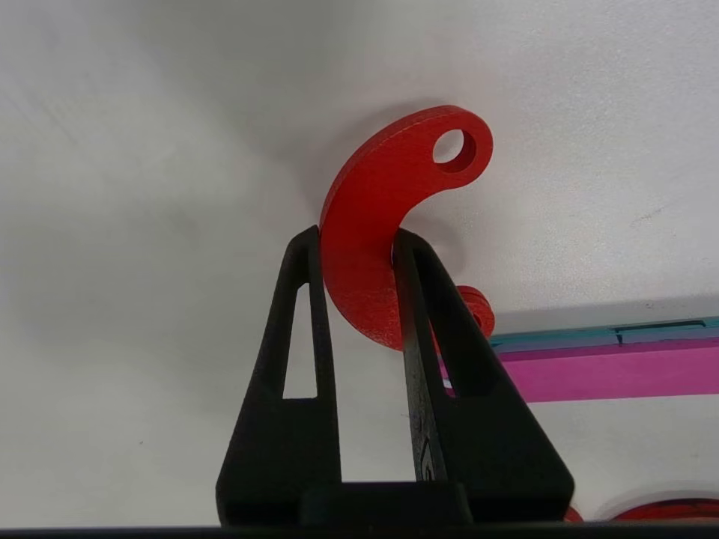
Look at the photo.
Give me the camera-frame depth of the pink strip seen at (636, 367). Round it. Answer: about 0.15 m
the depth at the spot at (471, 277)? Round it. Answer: about 0.16 m
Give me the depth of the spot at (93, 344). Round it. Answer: about 0.20 m
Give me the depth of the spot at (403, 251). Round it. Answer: about 0.12 m
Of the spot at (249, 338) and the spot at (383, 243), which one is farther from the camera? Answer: the spot at (249, 338)
